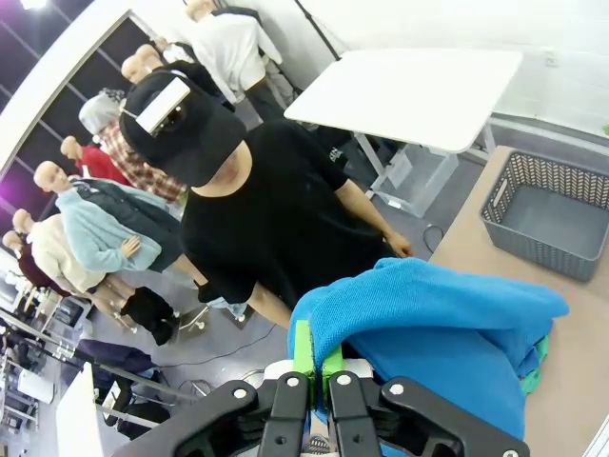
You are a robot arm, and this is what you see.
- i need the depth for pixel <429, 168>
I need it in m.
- Relative to the camera, pixel <429, 168> sits at a depth of 2.192 m.
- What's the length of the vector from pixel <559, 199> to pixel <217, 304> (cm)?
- From pixel <559, 199> to pixel <217, 304> it is 210.2 cm.
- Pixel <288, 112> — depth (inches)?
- Relative to the camera, pixel <288, 112> sits at a depth of 72.3 in.
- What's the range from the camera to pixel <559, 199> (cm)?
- Along the camera's viewing axis, pixel <559, 199> is 70.3 cm out.
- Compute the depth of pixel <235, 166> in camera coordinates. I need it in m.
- In this image, the depth of pixel <235, 166> is roughly 0.651 m.
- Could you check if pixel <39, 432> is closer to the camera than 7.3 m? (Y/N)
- Y
